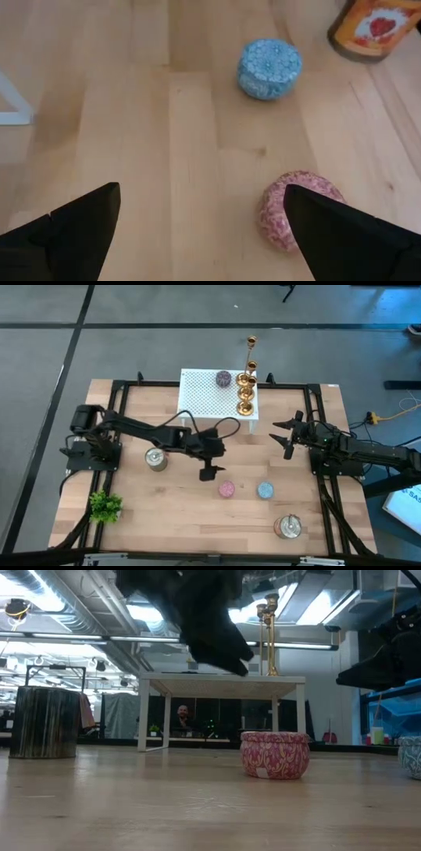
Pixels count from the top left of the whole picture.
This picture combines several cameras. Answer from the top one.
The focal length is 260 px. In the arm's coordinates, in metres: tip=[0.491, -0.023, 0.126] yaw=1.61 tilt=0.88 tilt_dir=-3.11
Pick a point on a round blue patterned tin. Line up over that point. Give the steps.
Round blue patterned tin: at (270, 68)
Going straight down, the gripper lands at: (188, 249)
Error right in the image ≈ 0.084 m
Error up in the image ≈ 0.162 m
Image right, in the arm's axes = (cos(yaw), sin(yaw)) = (cos(1.61), sin(1.61)) = (-0.039, 0.999)
Image up, in the arm's axes = (-sin(yaw), cos(yaw)) = (-0.999, -0.039)
Move = error right · image right + error up · image up = 0.084 · (-0.039, 0.999) + 0.162 · (-0.999, -0.039) = (-0.165, 0.078) m
Goal = tip + move = (0.491, -0.023) + (-0.165, 0.078) = (0.326, 0.055) m
Length of the move = √((-0.165)² + 0.078²) = 0.183 m
Lined up already (within 0.02 m)? 0.183 ≥ 0.02, so no
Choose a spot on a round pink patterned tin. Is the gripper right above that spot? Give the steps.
Round pink patterned tin: at (276, 213)
Going straight down, the gripper lands at: (188, 249)
Error right in the image ≈ 0.064 m
Error up in the image ≈ 0.019 m
Image right, in the arm's axes = (cos(yaw), sin(yaw)) = (cos(1.61), sin(1.61)) = (-0.039, 0.999)
Image up, in the arm's axes = (-sin(yaw), cos(yaw)) = (-0.999, -0.039)
Move = error right · image right + error up · image up = 0.064 · (-0.039, 0.999) + 0.019 · (-0.999, -0.039) = (-0.021, 0.063) m
Goal = tip + move = (0.491, -0.023) + (-0.021, 0.063) = (0.470, 0.040) m
Length of the move = √((-0.021)² + 0.063²) = 0.066 m
Lined up (within 0.02 m)? 0.066 ≥ 0.02, so no
